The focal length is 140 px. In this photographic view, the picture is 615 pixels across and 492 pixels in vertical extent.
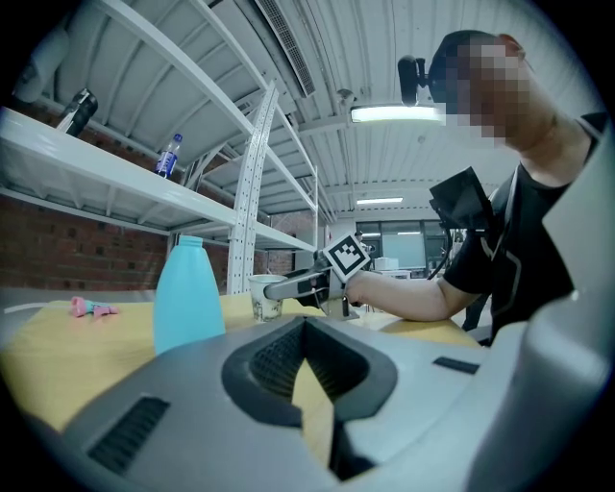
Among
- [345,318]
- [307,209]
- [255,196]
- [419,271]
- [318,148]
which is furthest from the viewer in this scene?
[419,271]

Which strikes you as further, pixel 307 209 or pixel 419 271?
pixel 419 271

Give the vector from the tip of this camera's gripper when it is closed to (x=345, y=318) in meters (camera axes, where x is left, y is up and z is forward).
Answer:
(-0.062, -0.080, 0.136)

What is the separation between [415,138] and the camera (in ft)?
5.543

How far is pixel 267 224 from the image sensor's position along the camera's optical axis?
5.167ft

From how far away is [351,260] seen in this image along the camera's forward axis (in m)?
0.237

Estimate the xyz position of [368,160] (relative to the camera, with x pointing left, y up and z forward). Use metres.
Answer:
(-1.167, 1.626, 2.408)

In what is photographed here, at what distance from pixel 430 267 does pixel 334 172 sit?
13.146 ft

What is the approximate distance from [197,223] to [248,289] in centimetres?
32.8

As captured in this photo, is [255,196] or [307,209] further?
[307,209]

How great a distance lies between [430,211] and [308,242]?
174.96 inches

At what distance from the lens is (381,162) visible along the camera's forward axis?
241.7 cm

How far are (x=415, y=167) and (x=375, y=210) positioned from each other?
6.679ft

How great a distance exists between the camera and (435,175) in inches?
95.80

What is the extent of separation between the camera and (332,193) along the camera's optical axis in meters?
3.374

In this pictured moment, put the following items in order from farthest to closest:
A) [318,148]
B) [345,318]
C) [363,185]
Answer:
[363,185], [318,148], [345,318]

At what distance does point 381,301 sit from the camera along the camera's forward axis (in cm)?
25.4

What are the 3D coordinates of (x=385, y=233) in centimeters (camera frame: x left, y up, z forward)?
(-252.4, 42.5, 431.2)

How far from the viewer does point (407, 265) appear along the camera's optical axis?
13.186 feet

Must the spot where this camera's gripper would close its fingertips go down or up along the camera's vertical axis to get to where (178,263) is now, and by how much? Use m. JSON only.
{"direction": "up", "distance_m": 0.037}

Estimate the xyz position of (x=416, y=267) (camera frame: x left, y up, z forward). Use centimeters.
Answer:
(-344.9, -67.6, 392.1)

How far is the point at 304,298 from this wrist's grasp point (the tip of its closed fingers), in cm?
18.3

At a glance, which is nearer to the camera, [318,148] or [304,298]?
[304,298]

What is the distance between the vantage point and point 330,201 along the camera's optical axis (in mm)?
3954

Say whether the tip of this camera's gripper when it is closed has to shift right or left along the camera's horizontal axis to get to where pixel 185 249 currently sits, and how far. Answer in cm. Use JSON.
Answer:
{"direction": "left", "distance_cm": 12.7}

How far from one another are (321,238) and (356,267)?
2.005 meters

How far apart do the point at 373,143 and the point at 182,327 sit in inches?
112.05
